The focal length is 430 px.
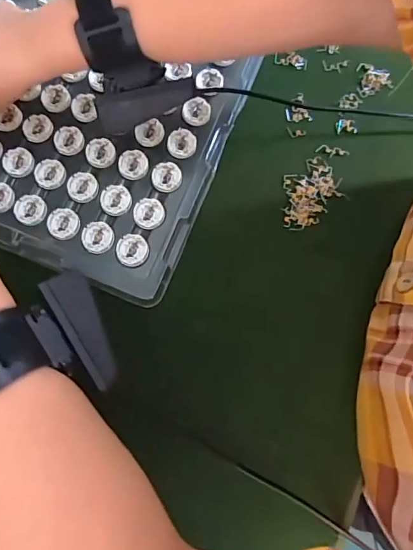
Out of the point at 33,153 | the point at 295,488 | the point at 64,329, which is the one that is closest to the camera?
the point at 64,329

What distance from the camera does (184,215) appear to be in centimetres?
31.8

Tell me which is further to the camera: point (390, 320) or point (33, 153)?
point (33, 153)

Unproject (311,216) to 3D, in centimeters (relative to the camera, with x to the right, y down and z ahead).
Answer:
(8.0, -4.9, 33.6)

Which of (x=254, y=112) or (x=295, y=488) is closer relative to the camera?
(x=295, y=488)

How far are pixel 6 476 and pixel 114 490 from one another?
4.6 centimetres

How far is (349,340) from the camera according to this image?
0.339m

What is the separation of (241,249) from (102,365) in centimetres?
14.7

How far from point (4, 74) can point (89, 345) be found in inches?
7.17

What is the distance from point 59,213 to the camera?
0.315m

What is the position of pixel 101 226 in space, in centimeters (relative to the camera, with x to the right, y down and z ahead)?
(-7.9, -3.9, 31.7)

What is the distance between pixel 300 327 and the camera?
342 millimetres

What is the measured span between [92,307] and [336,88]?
0.912ft

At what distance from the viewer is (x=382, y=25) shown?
0.790 ft

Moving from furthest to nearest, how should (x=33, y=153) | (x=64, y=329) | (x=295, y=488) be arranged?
(x=33, y=153) → (x=295, y=488) → (x=64, y=329)

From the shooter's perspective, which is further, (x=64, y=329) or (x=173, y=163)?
(x=173, y=163)

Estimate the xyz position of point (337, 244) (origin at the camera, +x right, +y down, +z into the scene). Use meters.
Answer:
(0.100, -0.028, 0.342)

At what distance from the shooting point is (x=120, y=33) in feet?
0.760

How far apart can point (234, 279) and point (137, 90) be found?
160mm

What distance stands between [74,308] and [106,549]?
116 millimetres

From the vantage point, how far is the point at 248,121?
35.2 cm

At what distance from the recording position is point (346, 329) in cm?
34.1

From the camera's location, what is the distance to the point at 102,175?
1.075 ft
